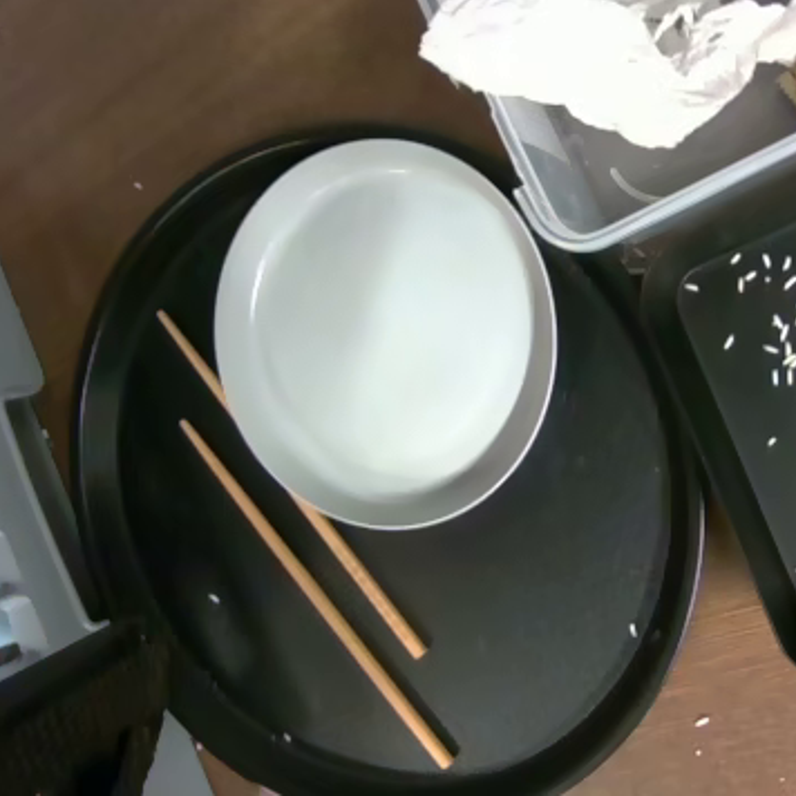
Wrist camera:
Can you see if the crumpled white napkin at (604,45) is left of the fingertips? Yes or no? no
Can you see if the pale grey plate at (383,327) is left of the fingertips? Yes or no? yes
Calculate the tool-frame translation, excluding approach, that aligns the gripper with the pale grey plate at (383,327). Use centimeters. To line the gripper up with the pale grey plate at (383,327) in its own frame, it should move 6.4 cm left and 5.2 cm down.
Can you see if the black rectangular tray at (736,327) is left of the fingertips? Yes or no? no
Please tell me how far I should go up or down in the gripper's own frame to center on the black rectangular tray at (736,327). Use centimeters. The up/down offset of the black rectangular tray at (736,327) from the tool axis, in the gripper's own frame, is 3.4 cm down.
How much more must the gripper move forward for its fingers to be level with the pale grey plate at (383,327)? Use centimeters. The pale grey plate at (383,327) is 27.6 cm ahead.
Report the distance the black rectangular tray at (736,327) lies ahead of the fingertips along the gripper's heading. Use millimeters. About 225 mm, forward only.
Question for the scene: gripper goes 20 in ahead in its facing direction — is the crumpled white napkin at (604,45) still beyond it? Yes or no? no
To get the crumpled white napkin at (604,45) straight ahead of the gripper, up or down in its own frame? For pointing at the crumpled white napkin at (604,45), the required vertical shift in the gripper's own frame is up.
